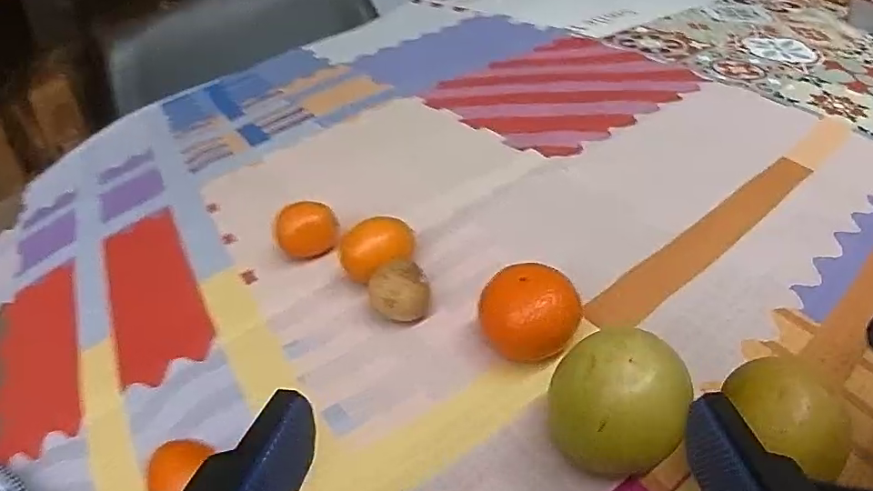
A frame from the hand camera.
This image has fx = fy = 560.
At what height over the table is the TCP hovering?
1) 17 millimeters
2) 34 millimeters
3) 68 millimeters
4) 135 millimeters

3) 68 millimeters

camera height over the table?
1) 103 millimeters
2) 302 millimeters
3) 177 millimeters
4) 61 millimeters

3) 177 millimeters

